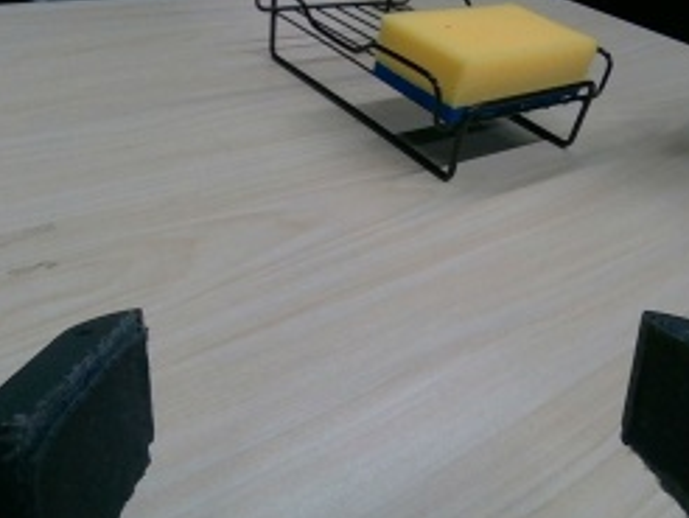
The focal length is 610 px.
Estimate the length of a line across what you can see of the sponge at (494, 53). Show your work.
Physical size ≈ 12.6 cm
Edge pixels: (379, 62), (594, 46)
Size in the image = √((594 - 379)² + (62 - 46)²) = 216 px
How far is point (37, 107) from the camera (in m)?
0.352
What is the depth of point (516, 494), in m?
0.196
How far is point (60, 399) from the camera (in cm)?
7.2
